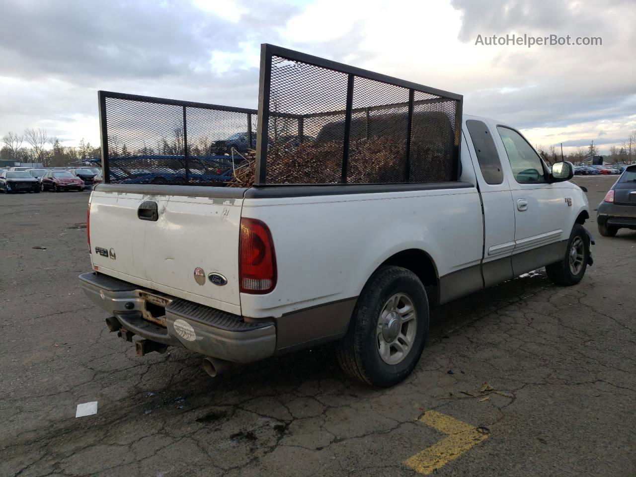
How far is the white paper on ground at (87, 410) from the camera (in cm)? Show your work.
Edges: (75, 411), (97, 407)
True size: about 15.0 cm
Size in the image = sqrt((97 - 75)^2 + (411 - 407)^2) = 22 px
Focal length: about 500 px
Distance = focal length * true size / size in the image = 500 * 15.0 / 22 = 340.9 cm
